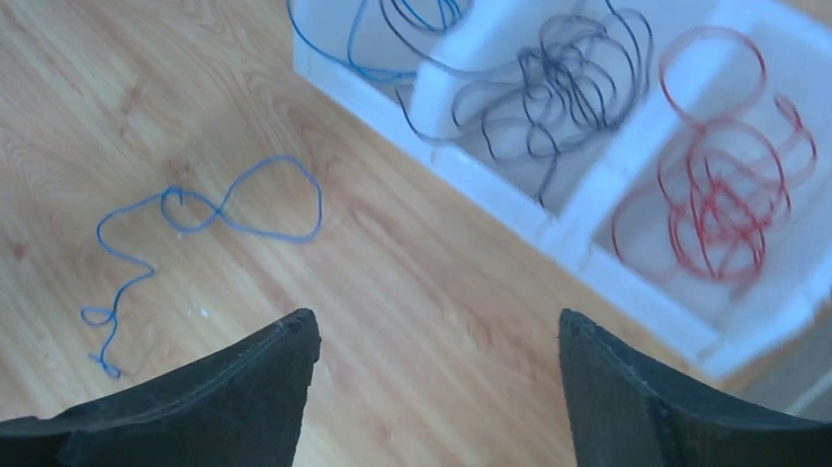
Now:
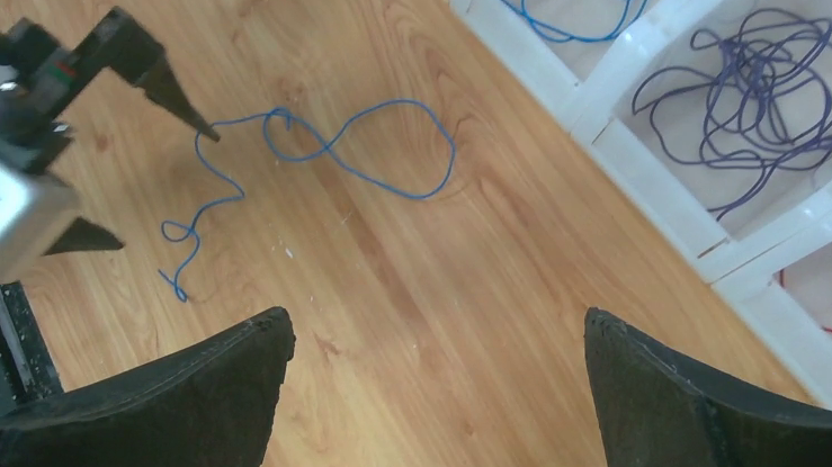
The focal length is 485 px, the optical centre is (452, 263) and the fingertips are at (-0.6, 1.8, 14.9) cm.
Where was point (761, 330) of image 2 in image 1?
[598, 289]
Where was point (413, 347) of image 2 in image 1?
[325, 370]
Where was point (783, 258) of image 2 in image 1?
[588, 224]
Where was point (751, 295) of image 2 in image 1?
[582, 261]
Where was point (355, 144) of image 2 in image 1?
[243, 204]
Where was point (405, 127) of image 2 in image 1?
[283, 180]
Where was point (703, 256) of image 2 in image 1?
[539, 237]
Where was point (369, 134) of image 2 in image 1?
[254, 193]
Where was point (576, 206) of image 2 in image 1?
[439, 217]
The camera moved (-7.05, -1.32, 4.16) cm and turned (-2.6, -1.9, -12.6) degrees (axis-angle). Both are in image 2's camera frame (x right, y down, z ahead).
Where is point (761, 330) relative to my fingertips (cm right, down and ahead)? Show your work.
In image 1: (598, 289)
Lens distortion: small
Without the rotation = (598, 289) rotated by (2.6, 1.9, 12.6) degrees = (608, 301)
Disparity in x = 608 − 761 = -153 px
Pixels from centre = 608 − 452 = 156 px
Depth = (focal length × move right − pixels from centre × move ahead) / disparity = (485 × (-7.05) − 156 × 4.16) / (-153) = (-3419.25 − 648.96) / (-153) = -4068.21 / (-153) = 26.6 cm
Right of the camera ≈ 17.2 cm
Down from the camera ≈ 3.7 cm
Offset = (right, down, depth) − fingertips = (17.2, 3.7, 26.6) − (-0.6, 1.8, 14.9) = (17.8, 1.9, 11.7) cm
Would the fingertips close on that exact spot? no
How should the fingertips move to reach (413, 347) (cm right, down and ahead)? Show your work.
In image 1: (325, 370)
Lens distortion: small
Without the rotation = (325, 370) rotated by (2.6, 1.9, 12.6) degrees = (325, 319)
Disparity in x = 325 − 413 = -88 px
Pixels from centre = 325 − 452 = -127 px
Depth = (focal length × move right − pixels from centre × move ahead) / disparity = (485 × (-7.05) − (-127) × 4.16) / (-88) = (-3419.25 − (-528.32)) / (-88) = -2890.93 / (-88) = 32.9 cm
Right of the camera = (x − centre x) × depth / focal length = (413 − 452) × 32.9 / 485 = -2.6 cm
Down from the camera = (y − centre y) × depth / focal length = (347 − 263) × 32.9 / 485 = 5.7 cm
Offset = (right, down, depth) − fingertips = (-2.6, 5.7, 32.9) − (-0.6, 1.8, 14.9) = (-2.0, 3.9, 18.0) cm
Would the fingertips close on that exact spot? no
